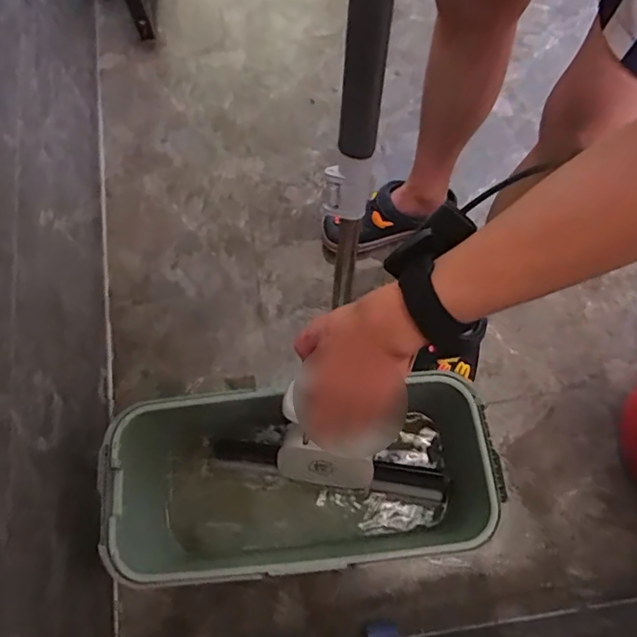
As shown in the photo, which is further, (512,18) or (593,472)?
(593,472)

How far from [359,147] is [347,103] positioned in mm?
38

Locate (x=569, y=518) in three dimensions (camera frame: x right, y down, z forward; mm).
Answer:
(412, 327, 850)

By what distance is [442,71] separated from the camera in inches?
28.29

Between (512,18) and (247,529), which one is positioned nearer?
(512,18)

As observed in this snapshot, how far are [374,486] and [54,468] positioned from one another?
1.627 ft

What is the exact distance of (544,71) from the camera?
121.4 centimetres

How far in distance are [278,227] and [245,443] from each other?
44.4 cm

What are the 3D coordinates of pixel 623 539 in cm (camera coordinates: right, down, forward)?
(47.3, 34.3, 80.5)

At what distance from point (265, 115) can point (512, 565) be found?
1.01 m

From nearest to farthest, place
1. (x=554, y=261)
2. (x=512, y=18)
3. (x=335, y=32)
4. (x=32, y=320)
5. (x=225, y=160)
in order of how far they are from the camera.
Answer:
(x=554, y=261) → (x=512, y=18) → (x=32, y=320) → (x=225, y=160) → (x=335, y=32)

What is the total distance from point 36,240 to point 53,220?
0.07 meters

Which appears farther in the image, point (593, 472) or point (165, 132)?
point (165, 132)

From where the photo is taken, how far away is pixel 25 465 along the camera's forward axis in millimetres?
655

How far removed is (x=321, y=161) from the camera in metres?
1.12

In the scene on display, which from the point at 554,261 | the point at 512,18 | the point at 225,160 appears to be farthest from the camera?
the point at 225,160

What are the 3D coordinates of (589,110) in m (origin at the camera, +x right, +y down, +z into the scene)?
(0.258, -0.198, 0.495)

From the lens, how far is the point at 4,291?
68.0 cm

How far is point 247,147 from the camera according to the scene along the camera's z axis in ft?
3.77

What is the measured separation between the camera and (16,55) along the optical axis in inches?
32.69

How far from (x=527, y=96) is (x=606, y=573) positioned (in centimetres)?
98.4

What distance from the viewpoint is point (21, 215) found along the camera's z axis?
2.479ft

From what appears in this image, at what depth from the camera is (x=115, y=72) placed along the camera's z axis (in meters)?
1.23
